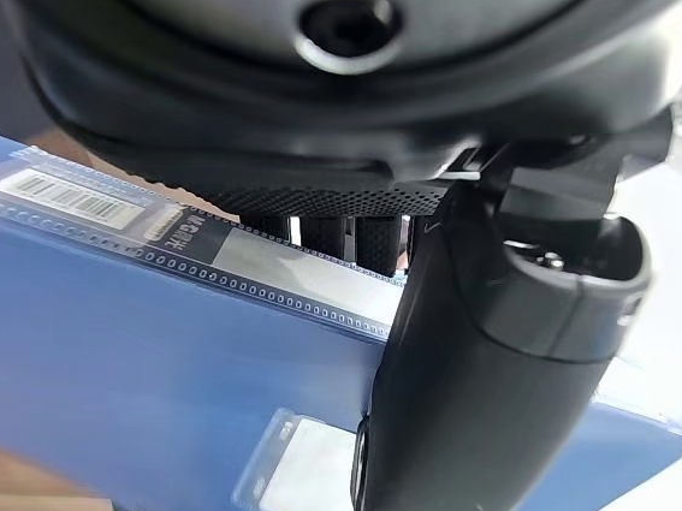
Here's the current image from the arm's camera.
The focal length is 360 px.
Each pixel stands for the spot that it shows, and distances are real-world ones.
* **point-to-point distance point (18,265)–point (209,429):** 6.9 cm
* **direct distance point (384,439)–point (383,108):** 6.7 cm
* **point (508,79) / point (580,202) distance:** 2.2 cm
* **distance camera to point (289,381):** 10.1 cm
